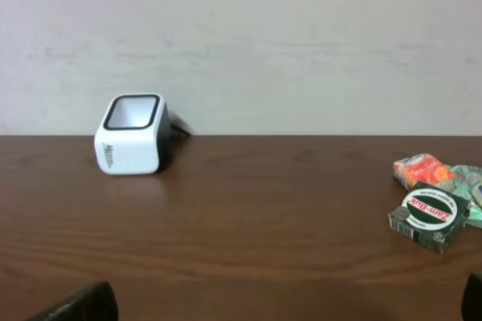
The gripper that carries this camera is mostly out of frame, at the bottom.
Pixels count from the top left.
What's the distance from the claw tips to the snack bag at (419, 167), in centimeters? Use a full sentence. The Euclidean distance from the gripper fingertips to the snack bag at (419, 167) is 39.0 centimetres.
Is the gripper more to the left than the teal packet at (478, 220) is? Yes
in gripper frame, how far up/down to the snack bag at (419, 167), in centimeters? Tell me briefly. It's 8.8 centimetres down.
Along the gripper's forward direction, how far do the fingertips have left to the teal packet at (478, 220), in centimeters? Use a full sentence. Looking down the gripper's axis, the fingertips are behind the teal packet at (478, 220) by 26.3 centimetres.
